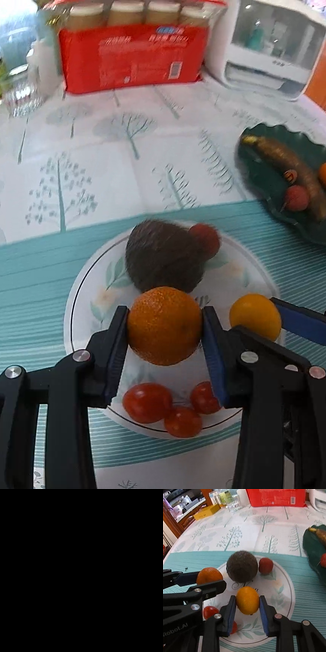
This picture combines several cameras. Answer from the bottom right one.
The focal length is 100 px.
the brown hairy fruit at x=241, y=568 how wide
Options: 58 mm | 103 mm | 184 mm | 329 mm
58 mm
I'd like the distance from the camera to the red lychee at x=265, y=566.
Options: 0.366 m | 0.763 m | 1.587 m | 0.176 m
0.176 m
